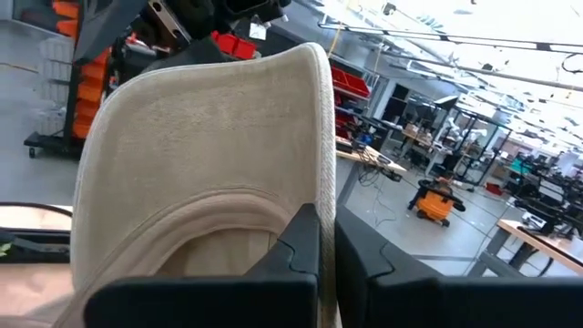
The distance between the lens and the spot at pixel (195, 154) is 17.2 cm.
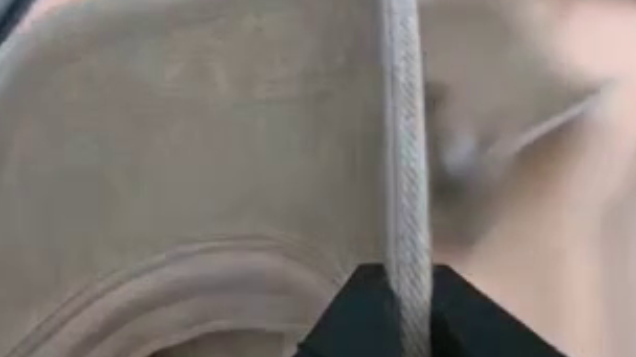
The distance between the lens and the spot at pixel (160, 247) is 16.9 cm.
